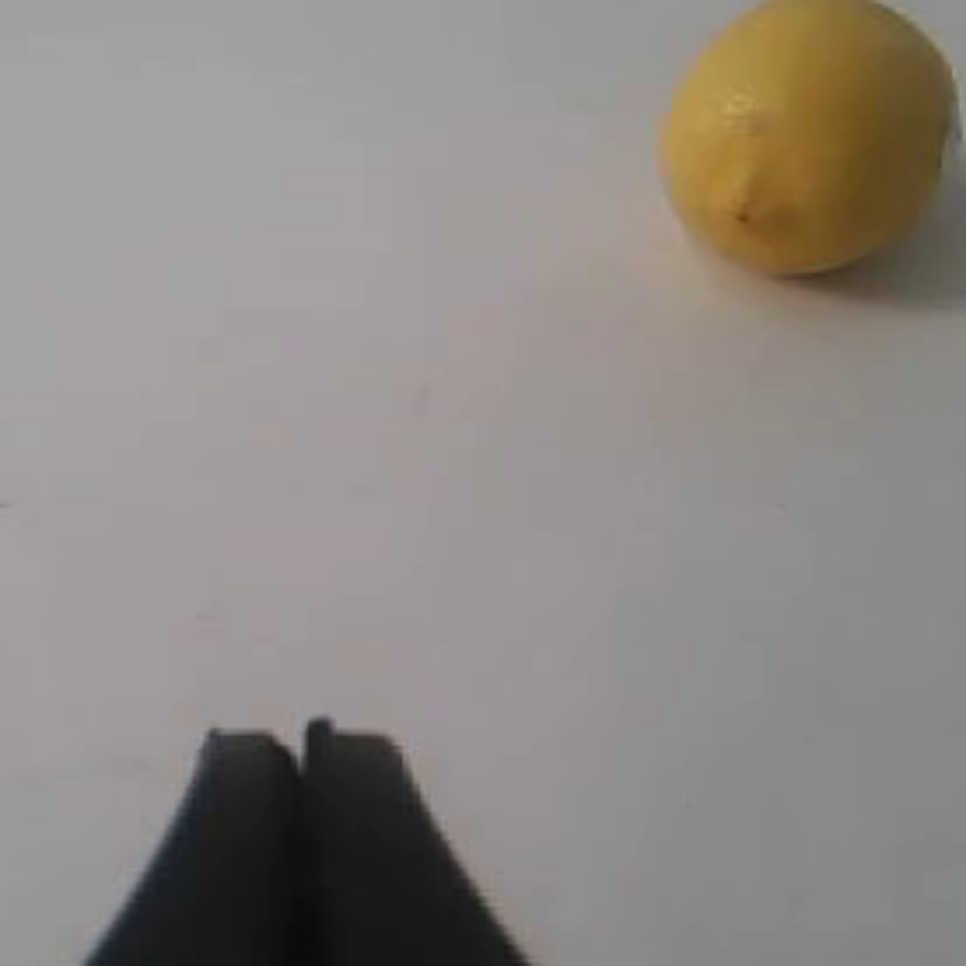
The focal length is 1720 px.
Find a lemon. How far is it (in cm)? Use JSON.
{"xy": [810, 131], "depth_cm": 33.7}
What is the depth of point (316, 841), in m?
0.098
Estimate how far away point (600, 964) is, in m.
0.249
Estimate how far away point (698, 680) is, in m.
0.288
